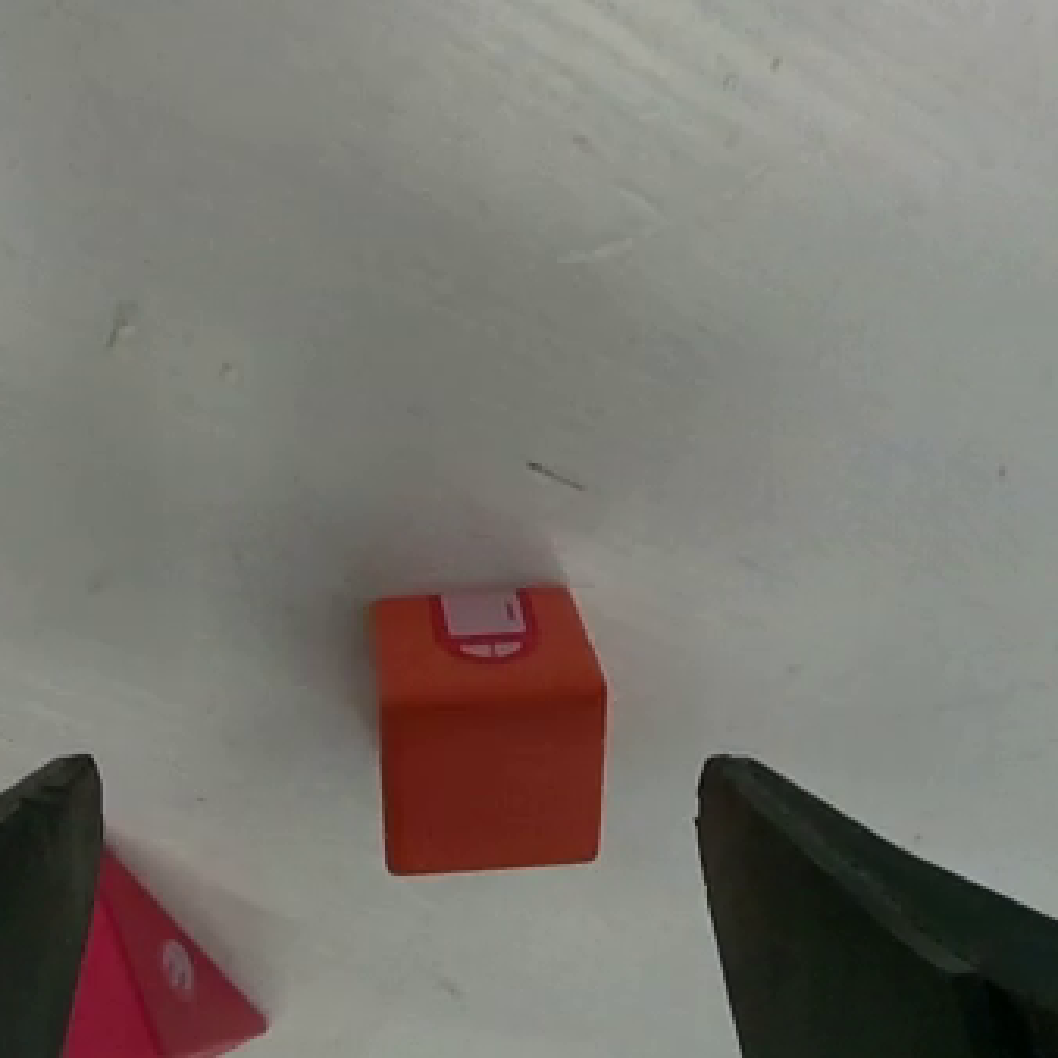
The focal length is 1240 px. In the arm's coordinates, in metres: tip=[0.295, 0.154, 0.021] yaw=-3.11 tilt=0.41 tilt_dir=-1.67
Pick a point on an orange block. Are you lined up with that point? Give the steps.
Orange block: at (496, 699)
Going straight down, the gripper lands at: (404, 718)
Gap right in the picture ≈ 0.012 m
Gap up in the picture ≈ 0.003 m
Picture right, in the arm's axes = (cos(yaw), sin(yaw)) = (cos(-3.11), sin(-3.11)) = (-1.000, -0.032)
Picture up, in the arm's axes = (-sin(yaw), cos(yaw)) = (0.032, -1.000)
Move = gap right · picture right + gap up · picture up = 0.012 · (-1.000, -0.032) + 0.003 · (0.032, -1.000) = (-0.012, -0.003) m
New position = tip + move = (0.295, 0.154) + (-0.012, -0.003) = (0.283, 0.151) m
Length of the move = √((-0.012)² + (-0.003)²) = 0.012 m
Lined up (within 0.02 m)? 0.012 < 0.02, so yes
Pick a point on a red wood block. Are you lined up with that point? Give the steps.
Red wood block: at (161, 1009)
Going straight down, the gripper lands at: (404, 718)
Gap right in the picture ≈ -0.037 m
Gap up in the picture ≈ -0.056 m
Picture right, in the arm's axes = (cos(yaw), sin(yaw)) = (cos(-3.11), sin(-3.11)) = (-1.000, -0.032)
Picture up, in the arm's axes = (-sin(yaw), cos(yaw)) = (0.032, -1.000)
Move = gap right · picture right + gap up · picture up = -0.037 · (-1.000, -0.032) + (-0.056) · (0.032, -1.000) = (0.035, 0.057) m
New position = tip + move = (0.295, 0.154) + (0.035, 0.057) = (0.330, 0.211) m
Length of the move = √(0.035² + 0.057²) = 0.067 m
Lined up (within 0.02 m)? 0.067 ≥ 0.02, so no
